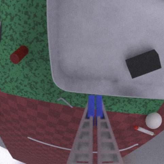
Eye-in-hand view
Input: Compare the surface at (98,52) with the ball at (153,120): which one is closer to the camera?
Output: the surface at (98,52)
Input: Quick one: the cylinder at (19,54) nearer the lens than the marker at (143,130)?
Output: yes
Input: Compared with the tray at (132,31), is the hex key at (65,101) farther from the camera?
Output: yes
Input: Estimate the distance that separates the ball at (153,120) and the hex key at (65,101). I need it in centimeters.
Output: 21.2 cm
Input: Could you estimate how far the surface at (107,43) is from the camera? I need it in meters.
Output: 0.199 m
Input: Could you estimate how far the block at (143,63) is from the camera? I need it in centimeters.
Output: 18.8 cm
